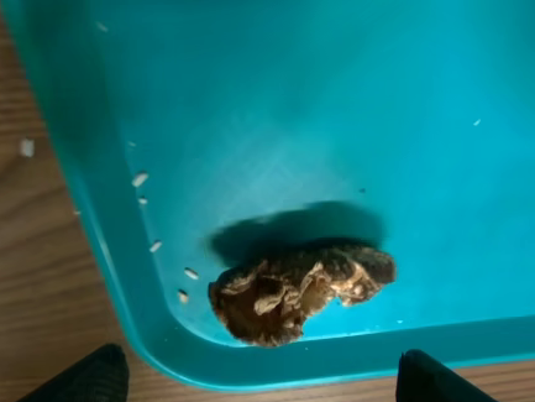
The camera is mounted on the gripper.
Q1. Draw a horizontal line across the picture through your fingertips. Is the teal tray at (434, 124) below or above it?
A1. above

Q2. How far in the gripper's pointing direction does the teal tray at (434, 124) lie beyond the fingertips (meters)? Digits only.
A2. 0.067

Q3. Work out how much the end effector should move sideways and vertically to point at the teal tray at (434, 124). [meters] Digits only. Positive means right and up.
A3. (+0.058, +0.043)

